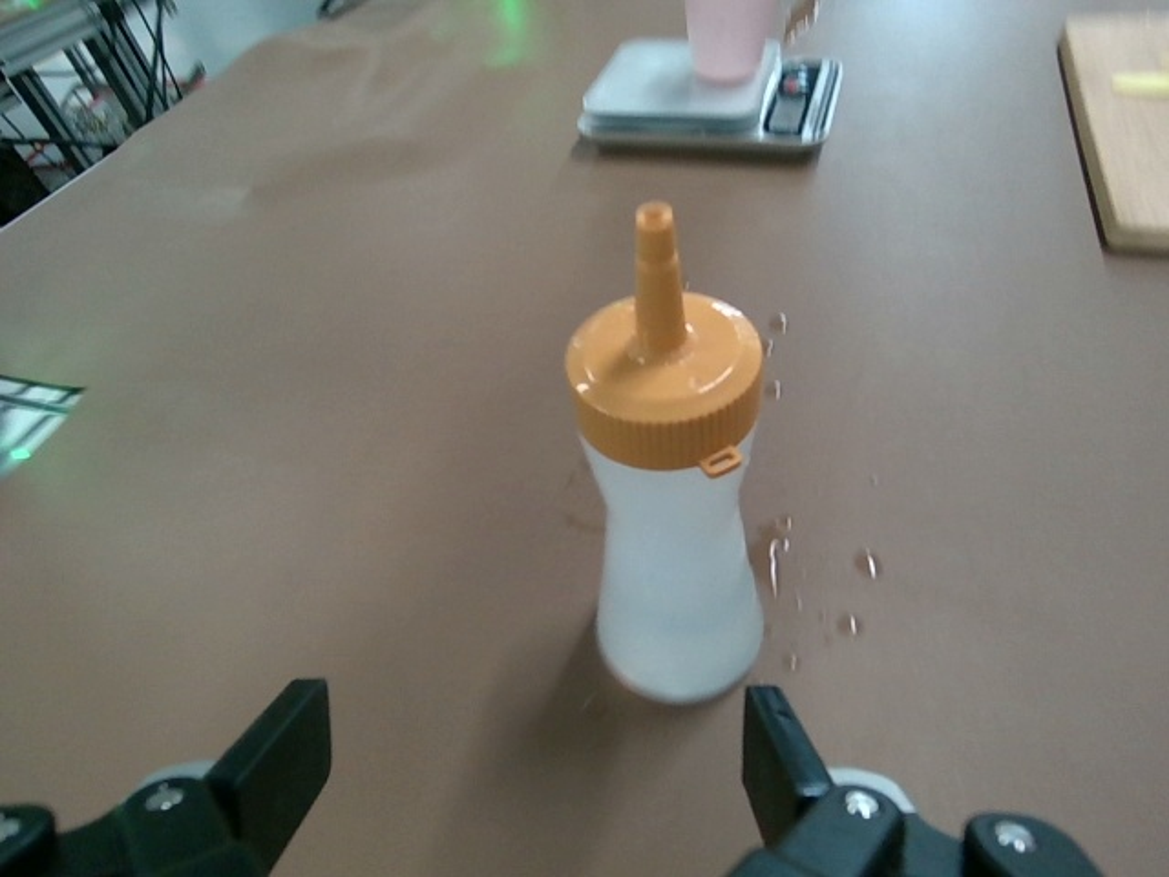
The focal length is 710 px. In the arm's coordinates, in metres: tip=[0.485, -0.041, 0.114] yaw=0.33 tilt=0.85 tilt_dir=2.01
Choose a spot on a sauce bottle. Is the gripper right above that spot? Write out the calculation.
Sauce bottle: at (674, 528)
Where the gripper would land: (605, 831)
Error right in the image ≈ 0.034 m
Error up in the image ≈ 0.051 m
Image right, in the arm's axes = (cos(yaw), sin(yaw)) = (cos(0.33), sin(0.33)) = (0.946, 0.324)
Image up, in the arm's axes = (-sin(yaw), cos(yaw)) = (-0.324, 0.946)
Move = error right · image right + error up · image up = 0.034 · (0.946, 0.324) + 0.051 · (-0.324, 0.946) = (0.016, 0.059) m
Target = tip + move = (0.485, -0.041) + (0.016, 0.059) = (0.501, 0.018) m
Length of the move = √(0.016² + 0.059²) = 0.061 m
Lined up (within 0.02 m)? 0.061 ≥ 0.02, so no
